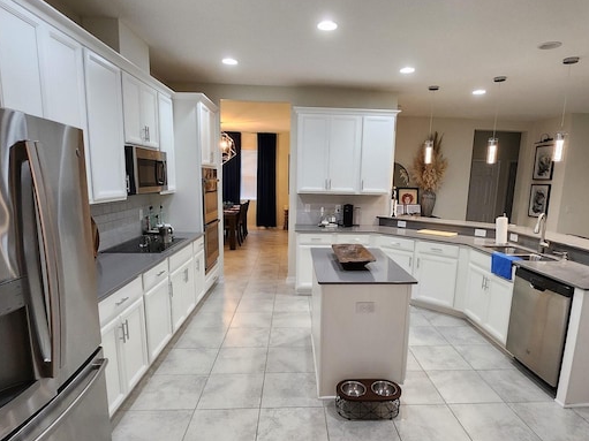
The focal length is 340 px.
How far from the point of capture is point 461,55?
3.31 m

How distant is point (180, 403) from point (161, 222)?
225 cm

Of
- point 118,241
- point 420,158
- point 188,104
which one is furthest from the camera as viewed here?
point 420,158

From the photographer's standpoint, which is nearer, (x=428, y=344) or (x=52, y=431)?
(x=52, y=431)

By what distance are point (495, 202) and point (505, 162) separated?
821 millimetres

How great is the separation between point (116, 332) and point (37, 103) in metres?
1.32

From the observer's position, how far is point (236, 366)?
2777 mm

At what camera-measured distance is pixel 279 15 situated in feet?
8.74

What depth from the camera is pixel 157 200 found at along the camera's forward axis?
4099mm

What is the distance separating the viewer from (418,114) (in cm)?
637

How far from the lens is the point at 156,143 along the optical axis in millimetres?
3500

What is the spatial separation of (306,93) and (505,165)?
15.7ft

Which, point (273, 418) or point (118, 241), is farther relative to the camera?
point (118, 241)

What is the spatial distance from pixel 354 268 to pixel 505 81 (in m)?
3.25

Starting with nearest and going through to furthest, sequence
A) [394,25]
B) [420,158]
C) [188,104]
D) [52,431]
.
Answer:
[52,431]
[394,25]
[188,104]
[420,158]

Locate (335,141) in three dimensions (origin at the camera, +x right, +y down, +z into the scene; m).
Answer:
(0.56, -1.04, 4.59)

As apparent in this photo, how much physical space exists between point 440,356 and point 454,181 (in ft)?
15.2

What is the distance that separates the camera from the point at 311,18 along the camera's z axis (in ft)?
8.83

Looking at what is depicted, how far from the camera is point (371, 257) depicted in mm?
2546

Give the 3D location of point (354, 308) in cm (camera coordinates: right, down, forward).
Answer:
(40, 58, 223)

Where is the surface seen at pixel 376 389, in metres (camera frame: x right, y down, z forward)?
(0.55, 1.14, 2.21)

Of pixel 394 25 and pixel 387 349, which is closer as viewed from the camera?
pixel 387 349

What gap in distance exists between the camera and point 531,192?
21.4 ft
